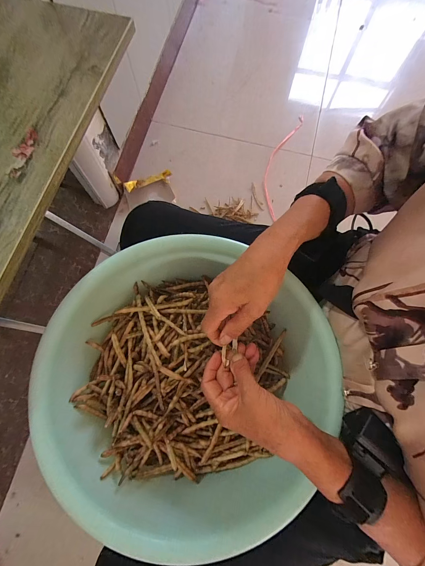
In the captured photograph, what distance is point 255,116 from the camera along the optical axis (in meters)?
1.059

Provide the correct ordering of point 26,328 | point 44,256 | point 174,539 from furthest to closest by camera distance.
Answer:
1. point 44,256
2. point 26,328
3. point 174,539

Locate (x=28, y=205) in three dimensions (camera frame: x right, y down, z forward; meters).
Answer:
(-0.183, -0.077, 0.248)

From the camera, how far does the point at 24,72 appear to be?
29.7cm

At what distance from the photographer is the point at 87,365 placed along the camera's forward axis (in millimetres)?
326

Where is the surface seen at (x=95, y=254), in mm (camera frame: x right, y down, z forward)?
(-383, -95, 821)

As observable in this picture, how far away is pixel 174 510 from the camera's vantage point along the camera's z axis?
271 millimetres

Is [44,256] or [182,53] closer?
[44,256]

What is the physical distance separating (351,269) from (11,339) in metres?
0.874

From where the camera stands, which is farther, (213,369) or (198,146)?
(198,146)

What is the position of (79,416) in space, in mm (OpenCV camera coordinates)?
(-157, 156, 295)

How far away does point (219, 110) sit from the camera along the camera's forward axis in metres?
1.016

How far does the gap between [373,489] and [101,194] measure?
35.09 inches

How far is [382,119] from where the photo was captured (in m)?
0.276

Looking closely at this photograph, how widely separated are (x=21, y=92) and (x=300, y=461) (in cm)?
49.5

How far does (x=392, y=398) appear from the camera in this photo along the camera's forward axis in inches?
8.68

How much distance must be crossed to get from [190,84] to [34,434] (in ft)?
4.082

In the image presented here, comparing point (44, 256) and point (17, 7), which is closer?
point (17, 7)

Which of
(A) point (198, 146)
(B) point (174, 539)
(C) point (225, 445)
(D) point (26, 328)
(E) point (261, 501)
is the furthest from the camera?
(A) point (198, 146)

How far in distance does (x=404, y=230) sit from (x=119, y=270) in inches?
12.26

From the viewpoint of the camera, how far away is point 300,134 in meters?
0.965

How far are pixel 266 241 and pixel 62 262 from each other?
2.467ft

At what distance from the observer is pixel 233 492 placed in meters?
0.290
